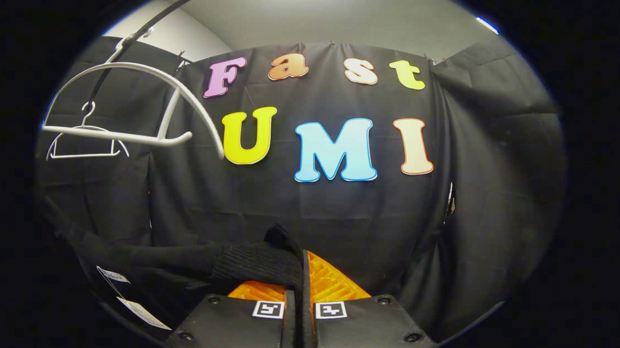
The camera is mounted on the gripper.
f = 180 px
Depth reading at point (308, 201), in cm? Answer: 72.3 centimetres
In this image, is point (343, 173) over 150 centimetres away from the camera? Answer: no
depth of point (427, 191)
Report lengths in cm. Answer: 66.8 centimetres
How far is point (336, 129) from me, looking through this camera, in cm? Answer: 74.9 centimetres
What's the range from the camera to point (255, 173), in cm? Answer: 76.2 centimetres
please estimate depth for point (342, 240)
Report lengths in cm. Answer: 68.7 centimetres
Under 160 centimetres from the camera, point (218, 211)? Answer: yes
